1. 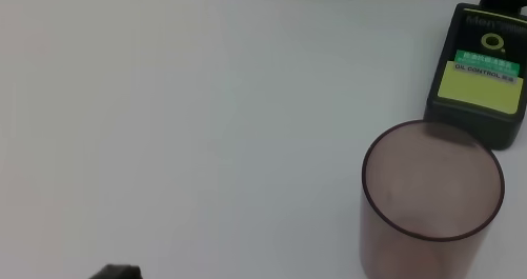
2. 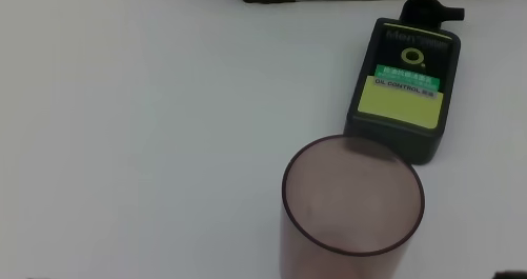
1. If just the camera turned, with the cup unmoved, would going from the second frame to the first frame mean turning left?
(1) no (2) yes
2
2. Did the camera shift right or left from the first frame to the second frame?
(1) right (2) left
1
